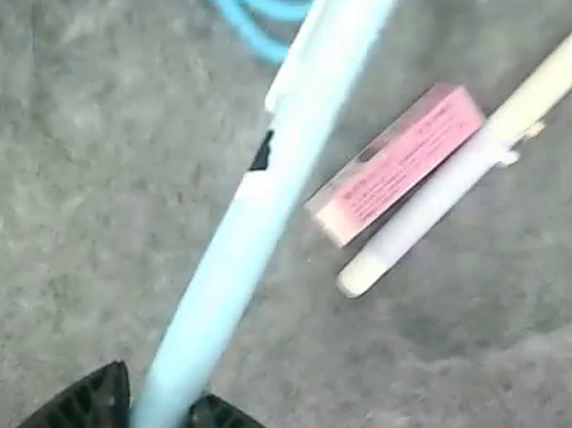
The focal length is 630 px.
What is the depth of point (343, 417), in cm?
24.4
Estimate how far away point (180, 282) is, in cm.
22.6
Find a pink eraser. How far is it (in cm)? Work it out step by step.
Position in the image: (406, 152)
Edge pixels: (322, 227), (469, 95)
Apparent span = √((469 - 322)² + (227 - 95)²) = 198 px
Actual span ≈ 6.1 cm
Depth = focal length × actual span / apparent span = 630 × 6.1 / 198 = 19.4 cm
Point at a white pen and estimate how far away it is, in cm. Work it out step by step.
Position in the image: (513, 121)
Edge pixels: (484, 125), (510, 150)
Apparent span = √((510 - 484)² + (150 - 125)²) = 36 px
Actual span ≈ 1.2 cm
Depth = focal length × actual span / apparent span = 630 × 1.2 / 36 = 21.0 cm
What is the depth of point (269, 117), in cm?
21.1
